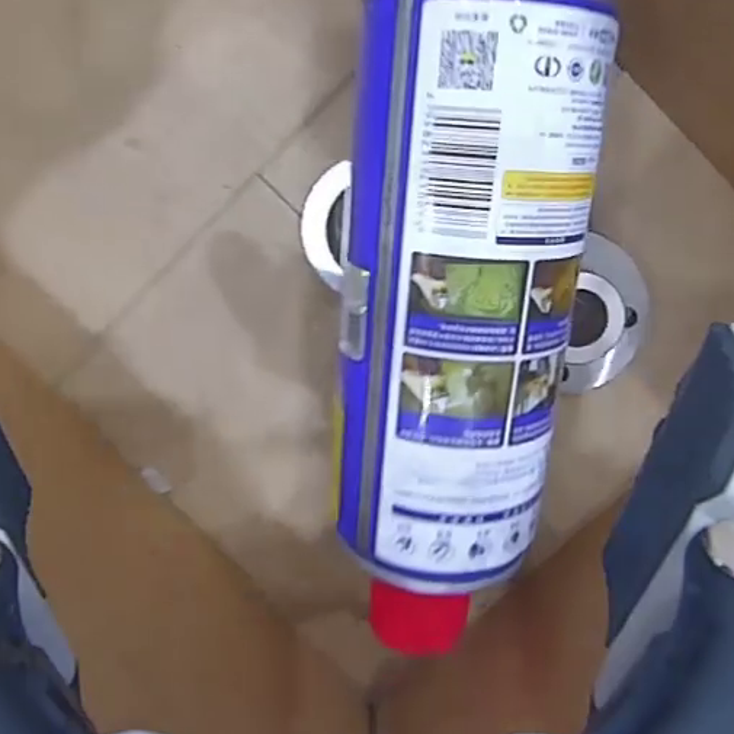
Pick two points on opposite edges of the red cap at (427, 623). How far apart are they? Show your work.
True size ≈ 2.9 cm
Endpoints: (369, 614), (463, 629)
Apparent size = √((463 - 369)² + (629 - 614)²) = 95 px
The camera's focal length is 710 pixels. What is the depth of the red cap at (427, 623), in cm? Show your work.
Distance from the camera = focal length · true size / apparent size = 710 · 2.9 / 95 = 21.7 cm
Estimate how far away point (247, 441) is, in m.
0.26
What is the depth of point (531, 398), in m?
0.19
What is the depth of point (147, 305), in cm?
25.5
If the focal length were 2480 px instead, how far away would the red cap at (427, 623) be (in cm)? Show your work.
Distance from the camera = focal length · true size / apparent size = 2480 · 2.9 / 95 = 75.7 cm
